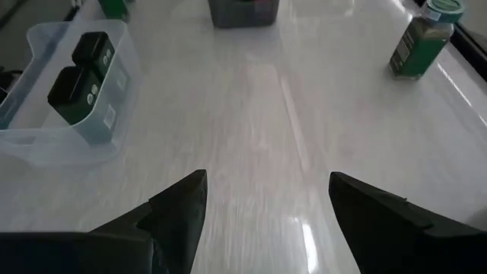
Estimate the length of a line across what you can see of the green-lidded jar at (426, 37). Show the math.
Actual span ~ 5.6 cm
Edges: (408, 26), (442, 48)
Span in pixels = sqrt((442 - 408)**2 + (48 - 26)**2) = 40 px
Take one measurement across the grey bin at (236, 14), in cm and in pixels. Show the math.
Actual span ~ 12.5 cm
Edges: (211, 14), (276, 14)
Span in pixels = 276 - 211 = 65 px
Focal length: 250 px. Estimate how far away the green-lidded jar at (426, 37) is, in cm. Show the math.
Distance from the camera = focal length * actual span / span in pixels = 250 * 5.6 / 40 = 35.0 cm
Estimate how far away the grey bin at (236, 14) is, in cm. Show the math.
Distance from the camera = focal length * actual span / span in pixels = 250 * 12.5 / 65 = 48.1 cm
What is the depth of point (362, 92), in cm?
38.5
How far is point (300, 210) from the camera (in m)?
0.277
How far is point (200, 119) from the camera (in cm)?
35.6
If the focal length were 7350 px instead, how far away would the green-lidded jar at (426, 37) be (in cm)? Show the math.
Distance from the camera = focal length * actual span / span in pixels = 7350 * 5.6 / 40 = 1029.0 cm
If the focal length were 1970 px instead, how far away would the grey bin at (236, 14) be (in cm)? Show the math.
Distance from the camera = focal length * actual span / span in pixels = 1970 * 12.5 / 65 = 378.8 cm
